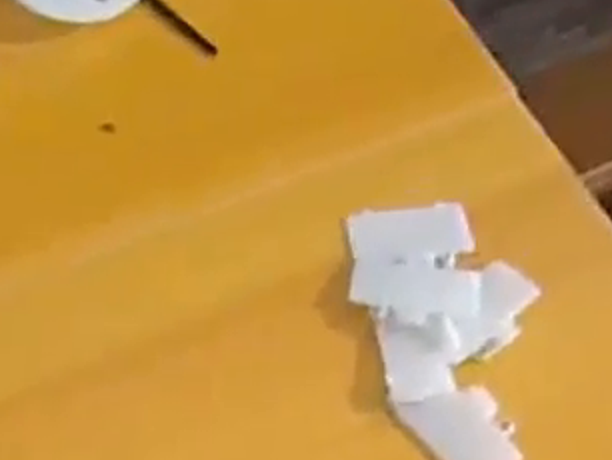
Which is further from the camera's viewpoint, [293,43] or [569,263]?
[293,43]

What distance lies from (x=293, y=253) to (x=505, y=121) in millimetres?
112

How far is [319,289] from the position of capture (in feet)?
1.489

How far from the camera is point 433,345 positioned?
442 millimetres

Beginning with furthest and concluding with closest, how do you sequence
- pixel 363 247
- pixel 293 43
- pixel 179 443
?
pixel 293 43, pixel 363 247, pixel 179 443

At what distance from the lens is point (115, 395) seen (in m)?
0.431

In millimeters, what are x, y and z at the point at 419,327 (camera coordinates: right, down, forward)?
(42, 36, 443)

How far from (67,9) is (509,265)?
217 millimetres

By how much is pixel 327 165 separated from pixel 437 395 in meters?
0.109

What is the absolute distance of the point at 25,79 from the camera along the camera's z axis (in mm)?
491

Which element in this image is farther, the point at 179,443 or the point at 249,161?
the point at 249,161

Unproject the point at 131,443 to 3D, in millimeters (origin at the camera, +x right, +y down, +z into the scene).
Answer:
(-63, 76, 423)

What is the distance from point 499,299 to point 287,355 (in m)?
0.083

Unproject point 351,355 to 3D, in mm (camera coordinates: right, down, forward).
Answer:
(16, 46, 441)

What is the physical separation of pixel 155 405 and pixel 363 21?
0.197 m

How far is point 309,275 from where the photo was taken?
45.8cm

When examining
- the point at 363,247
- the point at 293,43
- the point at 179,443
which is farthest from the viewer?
the point at 293,43

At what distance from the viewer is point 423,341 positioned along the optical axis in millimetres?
442

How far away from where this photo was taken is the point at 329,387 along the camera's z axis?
17.13 inches

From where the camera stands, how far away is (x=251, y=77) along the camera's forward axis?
504 mm

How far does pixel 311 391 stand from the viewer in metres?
0.434

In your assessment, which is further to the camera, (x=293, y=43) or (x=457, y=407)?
(x=293, y=43)

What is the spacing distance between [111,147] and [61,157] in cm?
2.1
